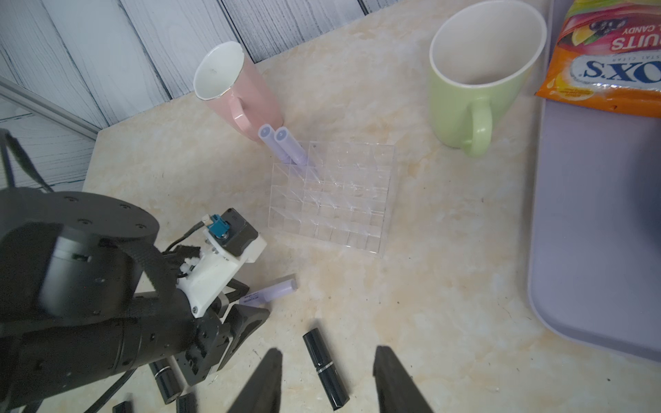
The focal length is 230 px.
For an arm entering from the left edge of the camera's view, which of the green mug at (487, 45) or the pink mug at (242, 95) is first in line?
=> The pink mug
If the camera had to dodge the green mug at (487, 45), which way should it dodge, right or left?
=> Left
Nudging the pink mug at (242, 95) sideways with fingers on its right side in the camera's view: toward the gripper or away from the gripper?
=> Away from the gripper
